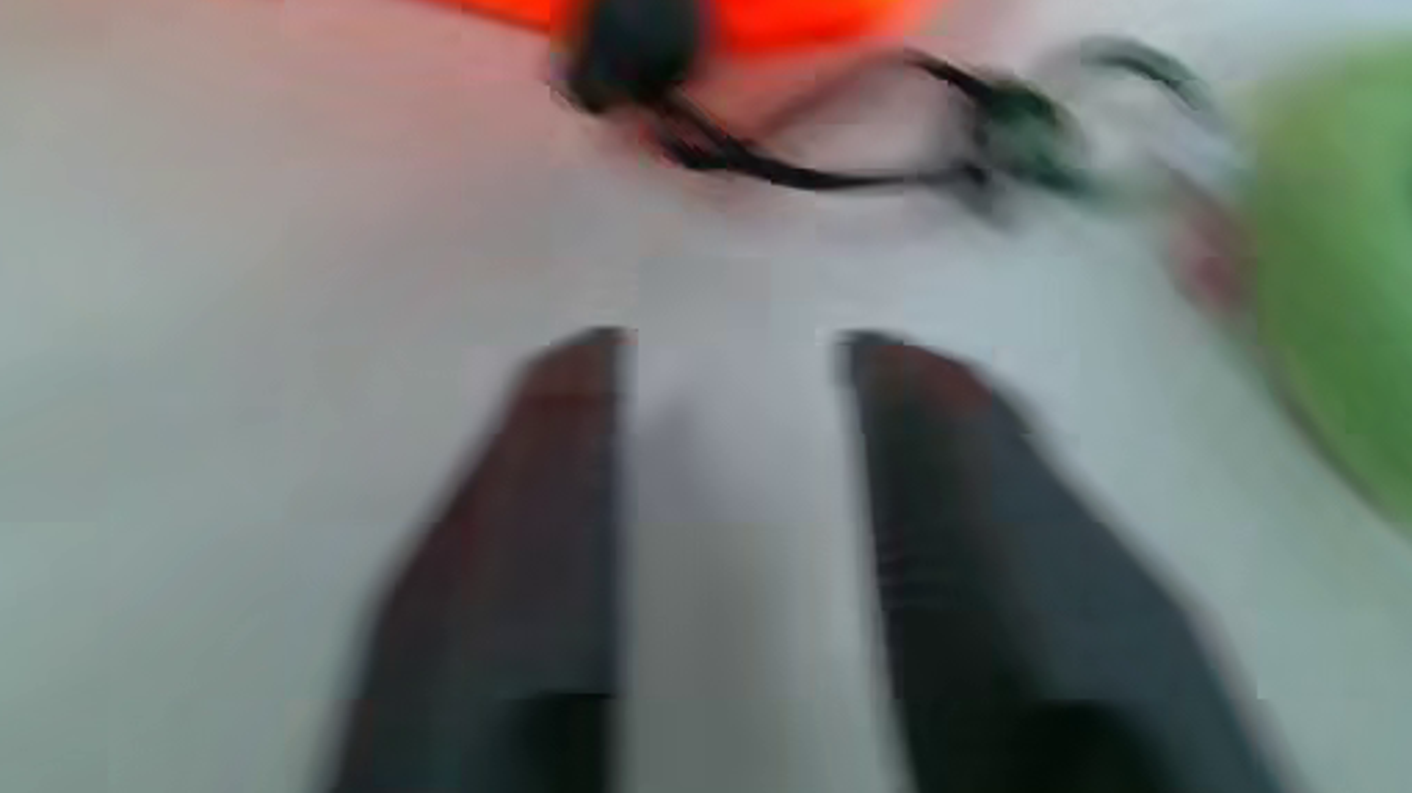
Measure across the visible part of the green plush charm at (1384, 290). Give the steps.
Real size ≈ 6.1 cm
Edge pixels: (1384, 45), (1384, 504)
Apparent size = 504 − 45 = 459 px
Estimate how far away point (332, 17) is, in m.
0.16
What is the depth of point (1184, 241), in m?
0.15
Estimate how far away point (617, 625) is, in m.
0.06
